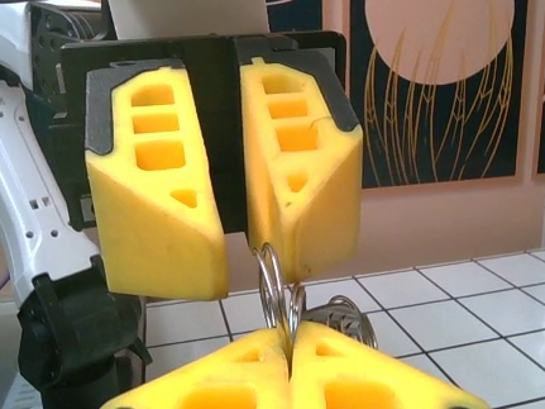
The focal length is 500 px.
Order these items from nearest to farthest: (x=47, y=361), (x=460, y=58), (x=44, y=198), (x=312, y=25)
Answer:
(x=47, y=361) → (x=44, y=198) → (x=312, y=25) → (x=460, y=58)

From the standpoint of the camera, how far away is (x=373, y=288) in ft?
2.322

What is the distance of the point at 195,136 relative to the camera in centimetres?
11.2

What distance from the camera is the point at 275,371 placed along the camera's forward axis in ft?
0.245

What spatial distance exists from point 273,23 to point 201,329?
0.429m

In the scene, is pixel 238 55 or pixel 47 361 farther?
pixel 47 361

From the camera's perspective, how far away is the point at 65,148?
155 millimetres

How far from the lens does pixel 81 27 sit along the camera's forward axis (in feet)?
0.926

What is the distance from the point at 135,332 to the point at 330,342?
1.218 feet

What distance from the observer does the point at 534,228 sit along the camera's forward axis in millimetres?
895

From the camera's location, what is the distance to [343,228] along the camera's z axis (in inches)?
4.40

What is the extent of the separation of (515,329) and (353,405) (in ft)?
1.958

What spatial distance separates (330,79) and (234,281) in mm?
622

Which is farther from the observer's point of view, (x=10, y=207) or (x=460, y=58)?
(x=460, y=58)

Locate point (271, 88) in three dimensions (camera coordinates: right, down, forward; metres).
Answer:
(0.000, -0.032, 0.135)

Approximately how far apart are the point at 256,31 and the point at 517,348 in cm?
52.2

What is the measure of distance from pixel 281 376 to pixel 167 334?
568 millimetres

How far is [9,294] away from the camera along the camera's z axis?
0.692 m

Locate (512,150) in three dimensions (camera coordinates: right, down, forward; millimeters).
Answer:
(414, -94, 848)

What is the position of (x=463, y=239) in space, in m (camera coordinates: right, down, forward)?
(0.329, 0.060, 0.860)

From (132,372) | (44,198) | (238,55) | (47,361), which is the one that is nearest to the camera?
(238,55)

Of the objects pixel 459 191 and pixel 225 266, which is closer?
pixel 225 266

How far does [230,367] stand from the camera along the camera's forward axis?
7.6 cm
